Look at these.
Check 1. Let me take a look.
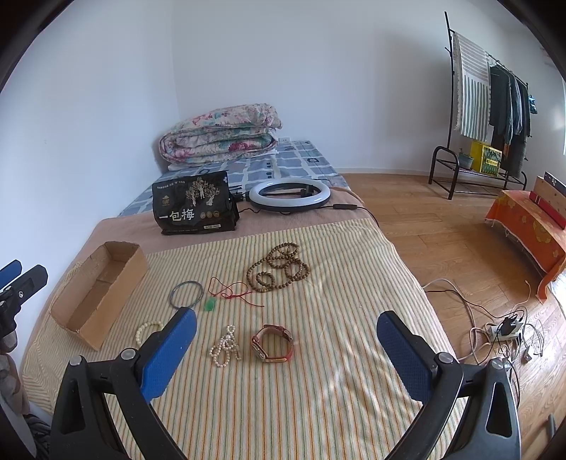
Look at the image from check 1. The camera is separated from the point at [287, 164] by 105.6cm.
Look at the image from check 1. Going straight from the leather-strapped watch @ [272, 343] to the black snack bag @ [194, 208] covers 40.2cm.
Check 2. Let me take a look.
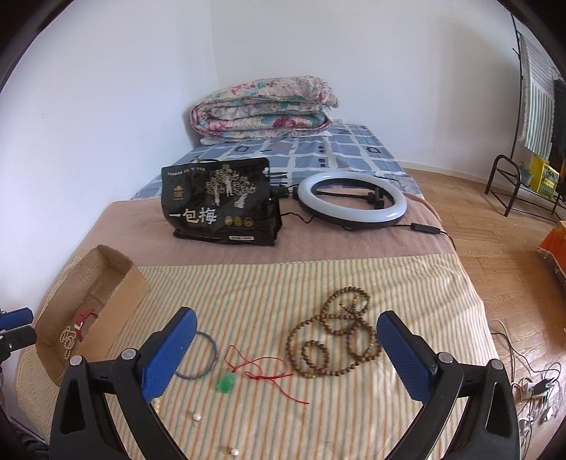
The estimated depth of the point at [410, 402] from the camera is 17.1cm.
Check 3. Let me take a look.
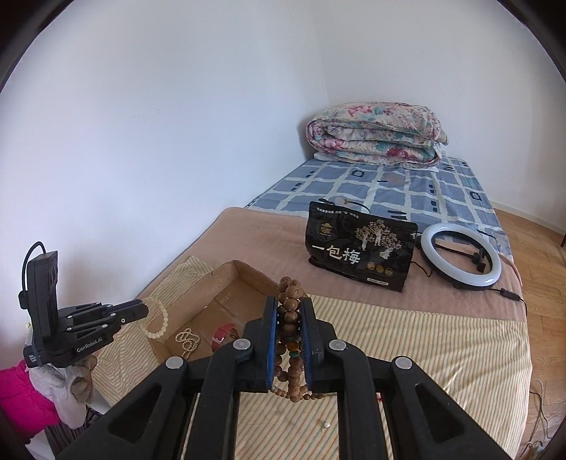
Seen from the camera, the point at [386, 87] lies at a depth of 105.0cm.
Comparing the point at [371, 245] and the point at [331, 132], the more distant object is the point at [331, 132].
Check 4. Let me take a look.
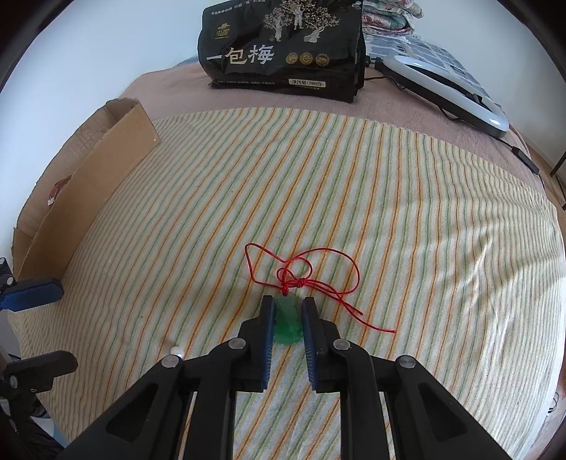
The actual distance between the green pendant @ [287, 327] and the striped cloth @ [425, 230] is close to 11.5cm.
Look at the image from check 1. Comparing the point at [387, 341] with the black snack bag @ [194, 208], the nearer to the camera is the point at [387, 341].
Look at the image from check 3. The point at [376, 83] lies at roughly 106.3cm from the camera.
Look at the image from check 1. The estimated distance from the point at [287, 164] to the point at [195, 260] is 77.6cm.
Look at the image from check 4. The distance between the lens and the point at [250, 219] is 14.9cm.
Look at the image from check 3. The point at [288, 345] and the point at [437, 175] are 114.2cm apart.
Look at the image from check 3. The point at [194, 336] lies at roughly 39.5cm from the camera.
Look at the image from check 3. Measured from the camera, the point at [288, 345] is 10.5cm away.
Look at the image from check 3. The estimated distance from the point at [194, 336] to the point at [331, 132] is 108.3cm.
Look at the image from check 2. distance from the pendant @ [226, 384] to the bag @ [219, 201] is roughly 29.4cm
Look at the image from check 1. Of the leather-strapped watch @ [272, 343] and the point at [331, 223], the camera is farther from the point at [331, 223].
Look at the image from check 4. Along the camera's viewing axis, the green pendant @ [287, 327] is 11.5cm out.
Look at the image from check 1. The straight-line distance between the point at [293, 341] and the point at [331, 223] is 33.4cm.
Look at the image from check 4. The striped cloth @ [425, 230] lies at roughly 13.1cm from the camera.
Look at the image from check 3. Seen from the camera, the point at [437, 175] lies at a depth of 85.4cm.
